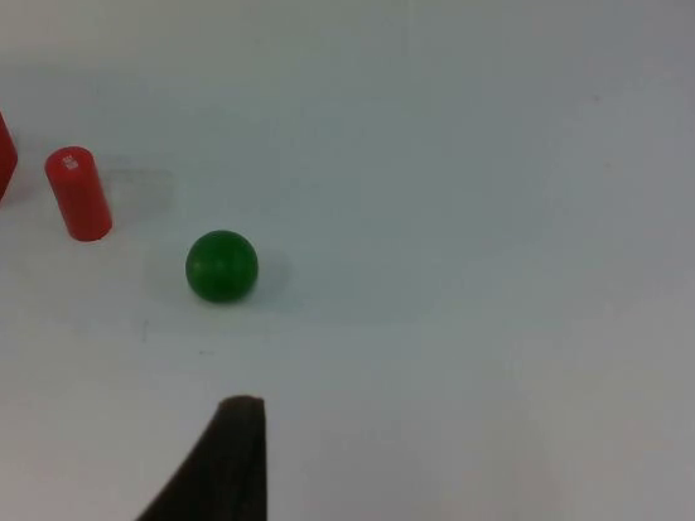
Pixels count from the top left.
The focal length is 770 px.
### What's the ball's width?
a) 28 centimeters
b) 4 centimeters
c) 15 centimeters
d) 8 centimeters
b

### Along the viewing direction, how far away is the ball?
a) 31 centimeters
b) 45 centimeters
b

